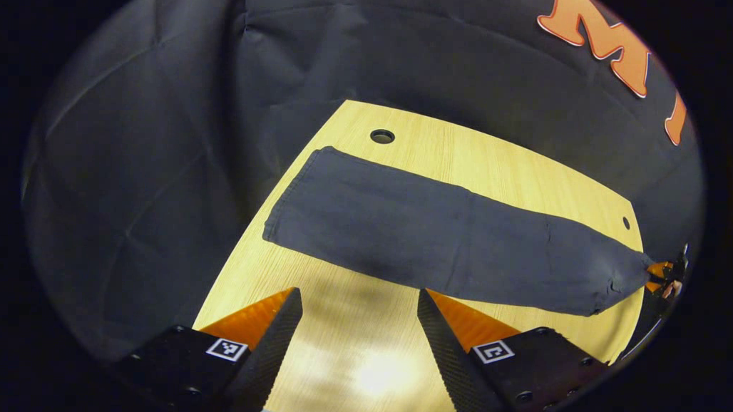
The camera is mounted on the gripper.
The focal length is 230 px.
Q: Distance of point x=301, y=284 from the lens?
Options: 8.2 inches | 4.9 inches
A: 8.2 inches
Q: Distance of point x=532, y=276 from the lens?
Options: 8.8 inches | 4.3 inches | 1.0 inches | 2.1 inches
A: 8.8 inches
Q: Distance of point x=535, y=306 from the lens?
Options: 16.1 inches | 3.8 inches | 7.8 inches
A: 7.8 inches
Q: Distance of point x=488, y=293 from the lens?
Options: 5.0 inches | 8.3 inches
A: 8.3 inches
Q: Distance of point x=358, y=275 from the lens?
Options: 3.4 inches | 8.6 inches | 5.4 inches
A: 8.6 inches
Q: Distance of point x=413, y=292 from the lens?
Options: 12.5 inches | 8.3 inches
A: 8.3 inches
